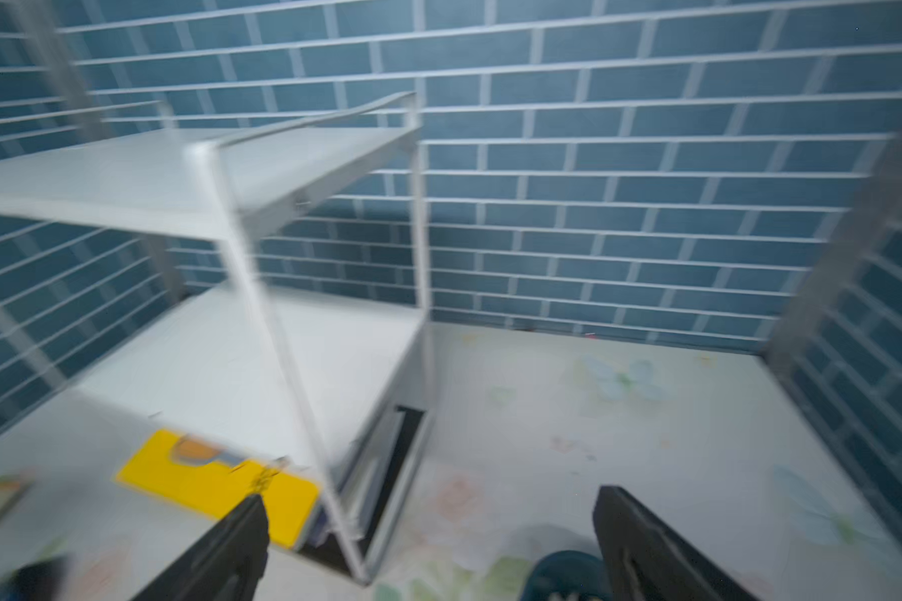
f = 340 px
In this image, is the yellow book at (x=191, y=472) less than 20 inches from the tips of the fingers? Yes
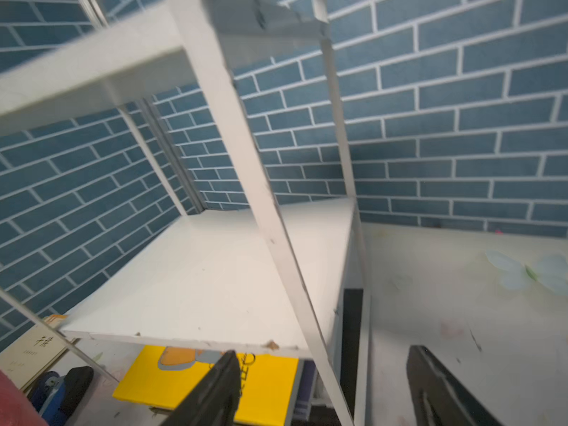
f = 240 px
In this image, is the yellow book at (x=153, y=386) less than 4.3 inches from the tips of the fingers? No
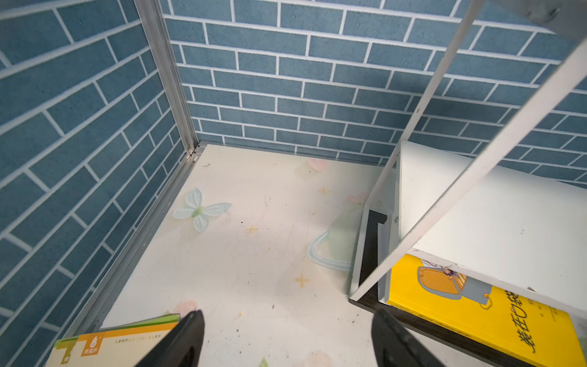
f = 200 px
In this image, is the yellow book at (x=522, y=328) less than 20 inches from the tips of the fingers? Yes
